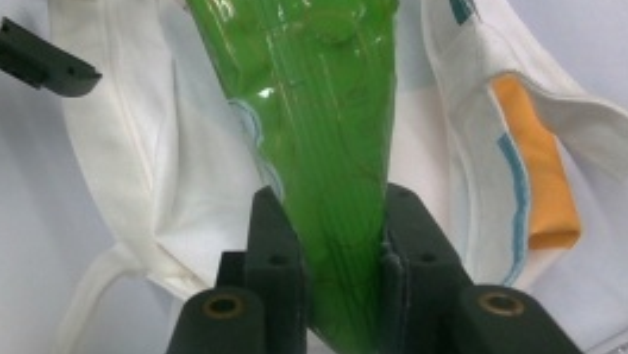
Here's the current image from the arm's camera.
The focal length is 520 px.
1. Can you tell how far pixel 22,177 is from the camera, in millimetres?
314 millimetres.
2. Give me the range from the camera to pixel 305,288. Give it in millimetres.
83 millimetres.
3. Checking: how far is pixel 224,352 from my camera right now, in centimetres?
6 centimetres.
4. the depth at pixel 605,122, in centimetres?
21 centimetres.
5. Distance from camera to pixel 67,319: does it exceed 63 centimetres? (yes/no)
No.
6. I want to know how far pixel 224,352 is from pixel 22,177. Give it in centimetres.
31 centimetres.
